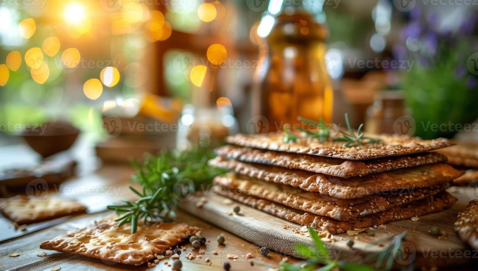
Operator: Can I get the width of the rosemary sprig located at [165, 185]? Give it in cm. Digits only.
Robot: 4.0
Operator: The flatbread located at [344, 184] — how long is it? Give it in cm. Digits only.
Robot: 12.7
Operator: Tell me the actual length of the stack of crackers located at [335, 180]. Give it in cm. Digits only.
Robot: 12.5
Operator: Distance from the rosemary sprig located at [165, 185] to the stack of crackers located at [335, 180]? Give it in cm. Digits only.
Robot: 10.8
